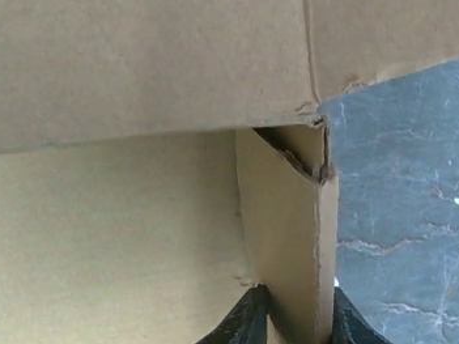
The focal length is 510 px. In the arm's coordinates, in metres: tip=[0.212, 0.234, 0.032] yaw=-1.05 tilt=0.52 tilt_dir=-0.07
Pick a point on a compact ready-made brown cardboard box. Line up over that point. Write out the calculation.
Compact ready-made brown cardboard box: at (46, 266)
Going straight down, the gripper lands at: (272, 262)
Offset right in the image ~ -0.070 m
Offset up in the image ~ 0.003 m
Image right, in the arm's axes = (cos(yaw), sin(yaw)) = (cos(-1.05), sin(-1.05)) = (0.498, -0.867)
Image up, in the arm's axes = (-sin(yaw), cos(yaw)) = (0.867, 0.498)
Move = offset right * image right + offset up * image up = -0.070 * (0.498, -0.867) + 0.003 * (0.867, 0.498) = (-0.032, 0.062) m
New position = tip + move = (0.212, 0.234) + (-0.032, 0.062) = (0.180, 0.296) m
Length of the move = sqrt((-0.032)**2 + 0.062**2) = 0.070 m
Lined up already (within 0.02 m)? 0.070 >= 0.02, so no
